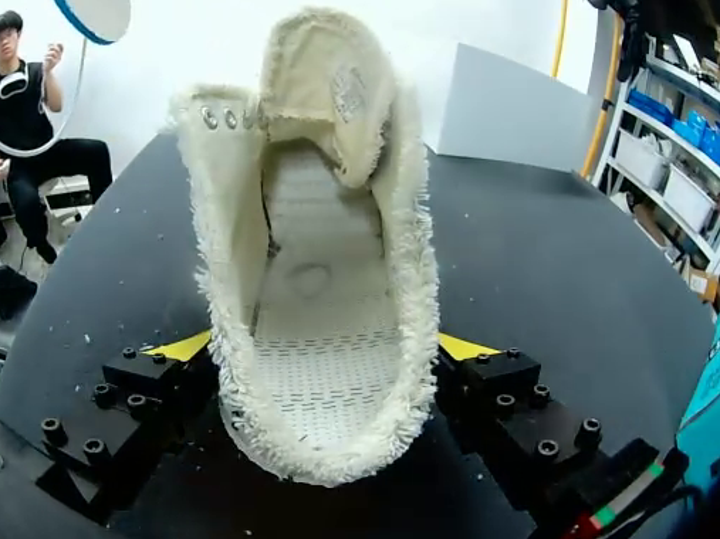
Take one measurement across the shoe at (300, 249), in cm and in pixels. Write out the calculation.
True size ≈ 7.4 cm
Endpoints: (202, 264), (431, 230)
Size in the image = √((431 − 202)² + (264 − 230)²) = 232 px
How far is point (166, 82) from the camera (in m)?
1.228
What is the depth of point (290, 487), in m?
0.075
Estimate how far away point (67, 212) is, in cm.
135.0
